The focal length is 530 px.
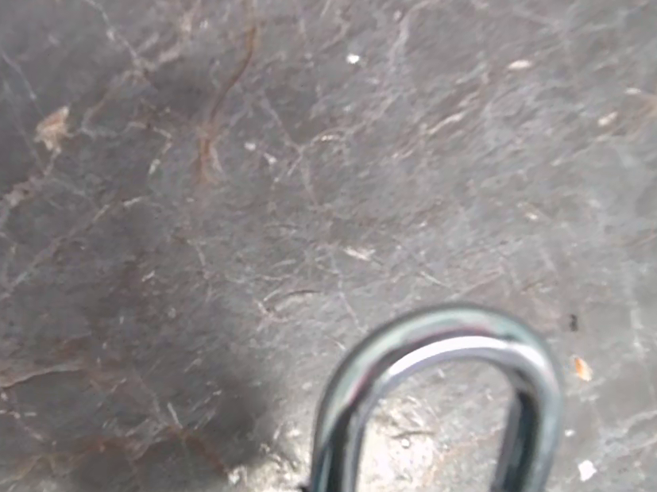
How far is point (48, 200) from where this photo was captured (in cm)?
9.6

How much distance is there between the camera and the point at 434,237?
0.409 feet

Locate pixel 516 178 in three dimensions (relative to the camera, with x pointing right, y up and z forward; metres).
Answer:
(0.039, 0.013, 0.129)

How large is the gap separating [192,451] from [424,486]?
56 millimetres

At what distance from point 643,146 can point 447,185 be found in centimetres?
4.7

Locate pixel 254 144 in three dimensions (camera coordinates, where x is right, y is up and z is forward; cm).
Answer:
(-1.6, 1.9, 10.9)

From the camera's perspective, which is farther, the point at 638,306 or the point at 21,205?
the point at 638,306

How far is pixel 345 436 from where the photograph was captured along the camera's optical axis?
66 millimetres

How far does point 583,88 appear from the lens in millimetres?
132

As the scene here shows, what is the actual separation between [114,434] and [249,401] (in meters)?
0.030

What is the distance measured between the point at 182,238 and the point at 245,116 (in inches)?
1.04

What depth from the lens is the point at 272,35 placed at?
0.354 feet

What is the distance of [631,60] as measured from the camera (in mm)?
135

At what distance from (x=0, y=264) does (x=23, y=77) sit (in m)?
0.034

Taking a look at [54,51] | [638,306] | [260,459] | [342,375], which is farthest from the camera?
[638,306]

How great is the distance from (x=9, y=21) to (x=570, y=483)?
16.0 centimetres

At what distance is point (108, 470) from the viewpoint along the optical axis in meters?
0.106

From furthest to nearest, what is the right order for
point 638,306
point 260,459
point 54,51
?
point 638,306 → point 260,459 → point 54,51

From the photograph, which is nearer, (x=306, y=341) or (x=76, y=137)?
(x=76, y=137)

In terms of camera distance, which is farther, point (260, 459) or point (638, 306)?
point (638, 306)

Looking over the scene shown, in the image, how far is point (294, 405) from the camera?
0.118 m

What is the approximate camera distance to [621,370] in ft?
0.475

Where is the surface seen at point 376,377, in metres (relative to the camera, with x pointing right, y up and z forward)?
(0.005, -0.015, 0.066)
